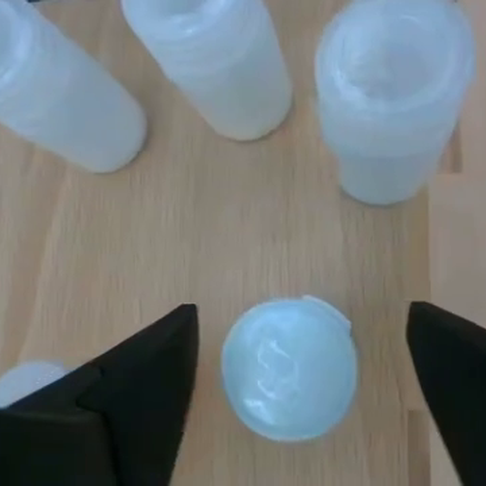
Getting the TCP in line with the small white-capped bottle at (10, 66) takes 76 mm left and 61 mm up.
